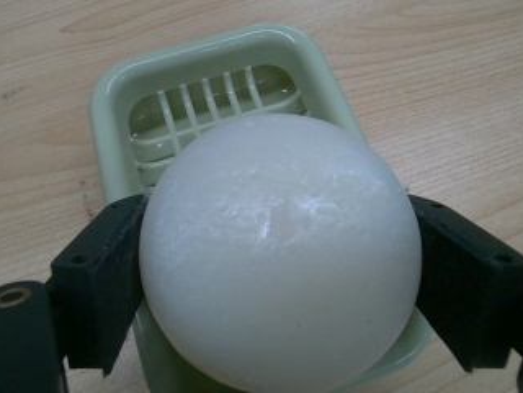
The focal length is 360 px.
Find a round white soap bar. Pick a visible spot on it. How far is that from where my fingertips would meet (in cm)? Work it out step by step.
Where the fingertips would meet: pixel (265, 220), depth ≈ 11.4 cm
Round white soap bar: pixel (280, 248), depth ≈ 6.7 cm
Forward = object depth - fingertip depth = 6.7 - 11.4 = -4.7 cm
Right of the fingertips ≈ -0.1 cm
Down from the fingertips ≈ 0.2 cm
Straight-line distance = sqrt(forward^2 + right^2 + down^2) = sqrt((-4.7)^2 + (-0.1)^2 + 0.2^2) = 4.7 cm
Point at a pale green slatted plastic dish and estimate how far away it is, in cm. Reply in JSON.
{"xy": [254, 69], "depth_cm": 13.7}
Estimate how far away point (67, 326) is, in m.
0.067
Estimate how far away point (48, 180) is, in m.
0.145
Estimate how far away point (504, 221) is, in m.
0.138
